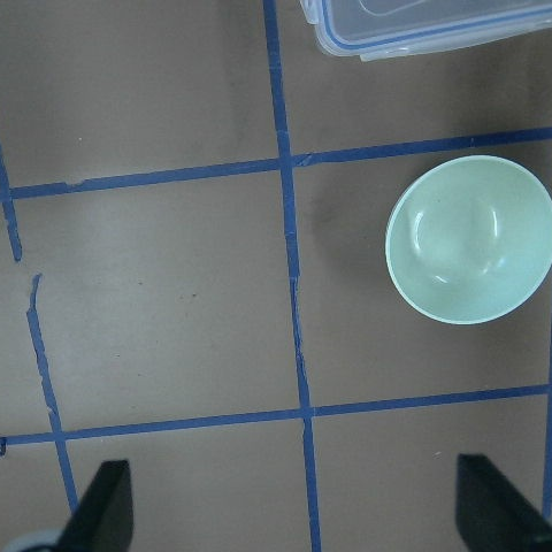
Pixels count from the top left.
Teleop here, how wide is the mint-green bowl at pixel (472, 230) so I can set the jaws?
Answer: 13.5 cm
Depth to the mint-green bowl at pixel (472, 230), please.
Answer: 46.7 cm
